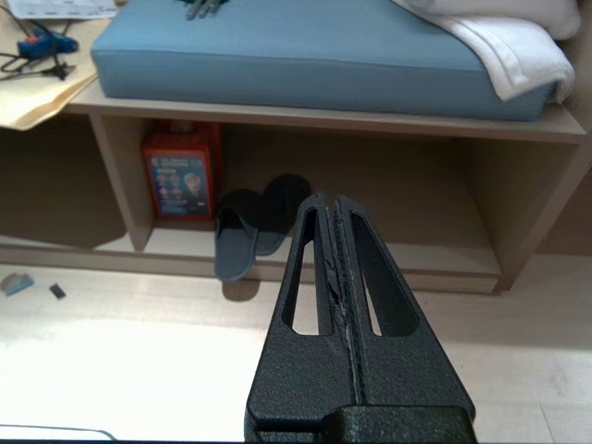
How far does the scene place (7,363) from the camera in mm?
808

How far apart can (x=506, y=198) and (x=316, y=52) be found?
0.553 meters

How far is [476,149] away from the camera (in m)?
1.084

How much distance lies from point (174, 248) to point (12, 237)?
1.201 feet

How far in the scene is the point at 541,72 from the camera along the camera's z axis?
61.3 centimetres

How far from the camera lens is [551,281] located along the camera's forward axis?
0.988 metres

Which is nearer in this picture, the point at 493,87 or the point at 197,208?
the point at 493,87

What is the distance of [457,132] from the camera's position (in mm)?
671

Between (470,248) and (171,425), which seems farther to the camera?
(470,248)

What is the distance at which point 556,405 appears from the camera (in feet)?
2.575

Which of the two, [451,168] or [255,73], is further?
[451,168]

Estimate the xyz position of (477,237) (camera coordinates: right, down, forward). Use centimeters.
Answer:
(43.1, 3.5, 97.9)

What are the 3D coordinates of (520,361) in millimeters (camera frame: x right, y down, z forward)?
(461, 287, 846)

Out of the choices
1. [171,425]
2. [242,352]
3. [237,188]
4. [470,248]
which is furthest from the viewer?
[237,188]

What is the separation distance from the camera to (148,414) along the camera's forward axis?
2.462 ft

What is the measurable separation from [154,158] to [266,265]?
0.330m

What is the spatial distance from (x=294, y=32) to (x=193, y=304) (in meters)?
0.588

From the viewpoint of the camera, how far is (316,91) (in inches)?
26.07

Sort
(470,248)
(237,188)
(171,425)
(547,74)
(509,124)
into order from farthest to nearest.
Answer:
(237,188) > (470,248) > (171,425) > (509,124) > (547,74)

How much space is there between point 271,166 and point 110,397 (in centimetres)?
66.3

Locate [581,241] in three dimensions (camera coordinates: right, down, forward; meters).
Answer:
(0.748, 0.051, 1.077)

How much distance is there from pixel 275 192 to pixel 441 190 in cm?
43.7

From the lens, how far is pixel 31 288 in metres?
0.929
